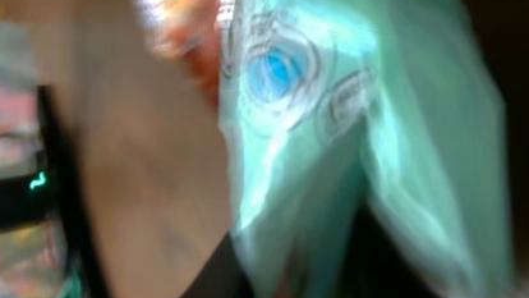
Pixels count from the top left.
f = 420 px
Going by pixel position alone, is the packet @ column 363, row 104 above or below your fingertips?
The packet @ column 363, row 104 appears above the fingertips in the photo.
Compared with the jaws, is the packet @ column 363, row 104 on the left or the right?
I'm going with right.
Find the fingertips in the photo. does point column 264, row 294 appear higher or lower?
Point column 264, row 294 is lower in the photo.
